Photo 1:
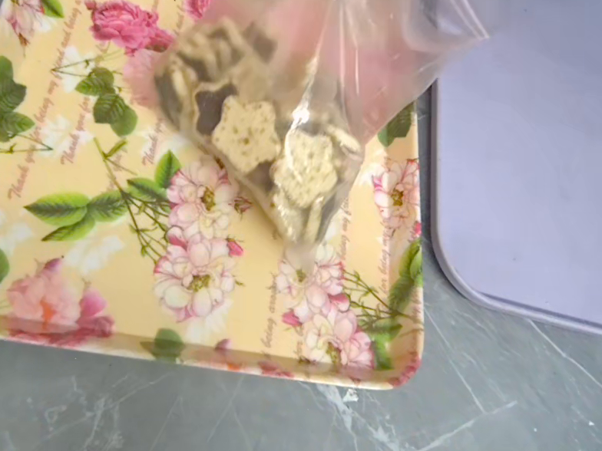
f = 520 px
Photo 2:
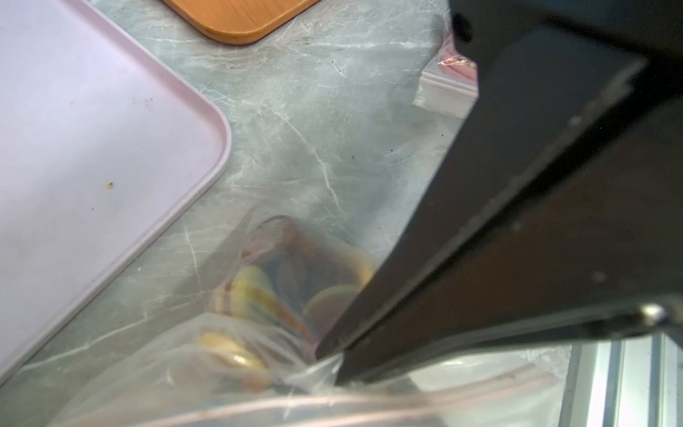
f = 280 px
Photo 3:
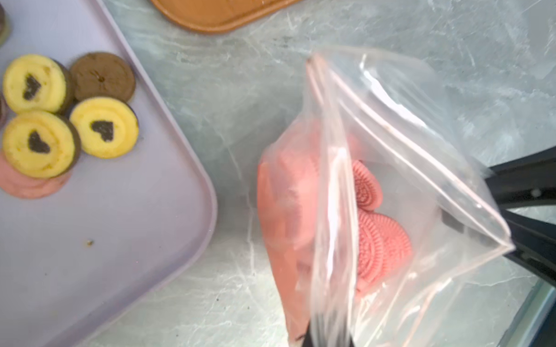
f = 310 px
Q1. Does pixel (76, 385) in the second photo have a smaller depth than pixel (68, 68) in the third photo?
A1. Yes

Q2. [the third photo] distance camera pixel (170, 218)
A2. 7.5 inches

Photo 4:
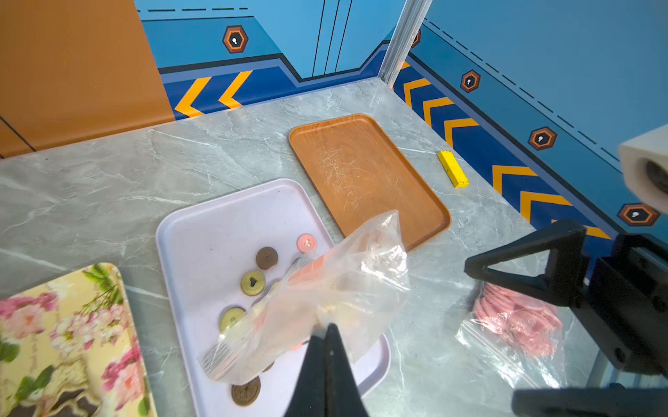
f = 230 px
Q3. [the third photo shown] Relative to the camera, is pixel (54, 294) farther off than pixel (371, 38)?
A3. No

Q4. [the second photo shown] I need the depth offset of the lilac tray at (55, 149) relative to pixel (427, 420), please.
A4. 2.9 inches

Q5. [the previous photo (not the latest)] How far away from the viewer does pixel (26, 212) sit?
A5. 7.1 inches

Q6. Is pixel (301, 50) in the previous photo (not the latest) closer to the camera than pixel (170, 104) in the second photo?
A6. No

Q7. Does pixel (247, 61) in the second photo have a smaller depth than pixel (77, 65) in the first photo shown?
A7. Yes

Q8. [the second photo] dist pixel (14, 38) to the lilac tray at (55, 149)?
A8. 3.4 inches

